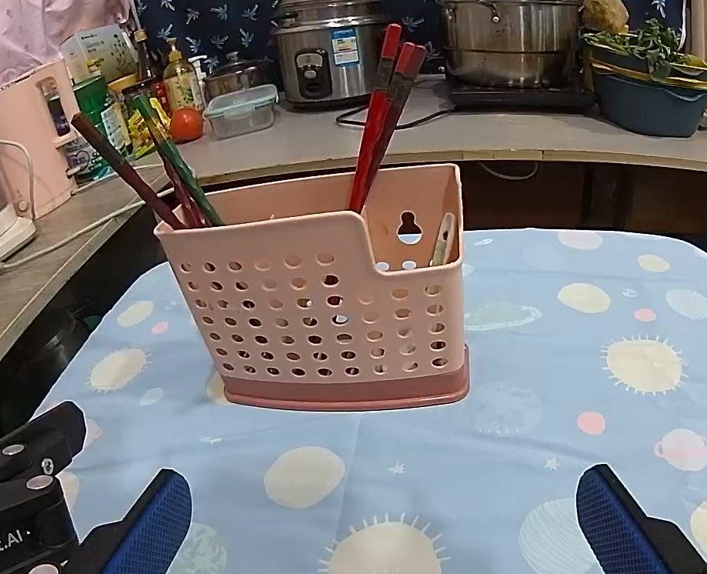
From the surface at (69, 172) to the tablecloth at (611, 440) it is 867 mm.
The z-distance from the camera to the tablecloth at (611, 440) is 258 mm.
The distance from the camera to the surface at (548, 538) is 215 mm.
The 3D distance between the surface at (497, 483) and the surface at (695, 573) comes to 209 mm.
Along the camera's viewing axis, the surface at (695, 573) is 56 mm out.
